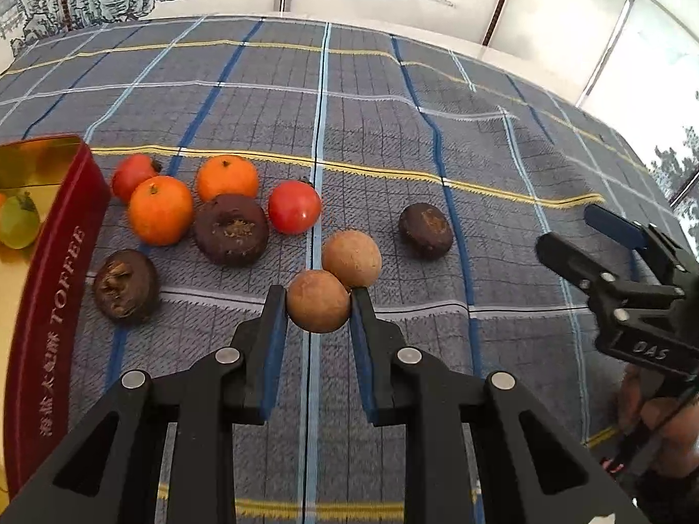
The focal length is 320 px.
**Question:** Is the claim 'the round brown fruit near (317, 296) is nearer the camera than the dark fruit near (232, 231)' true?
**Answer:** yes

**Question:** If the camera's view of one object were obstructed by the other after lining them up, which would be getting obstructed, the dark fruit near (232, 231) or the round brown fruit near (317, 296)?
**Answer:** the dark fruit

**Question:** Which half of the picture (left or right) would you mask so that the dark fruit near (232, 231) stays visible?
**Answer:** right

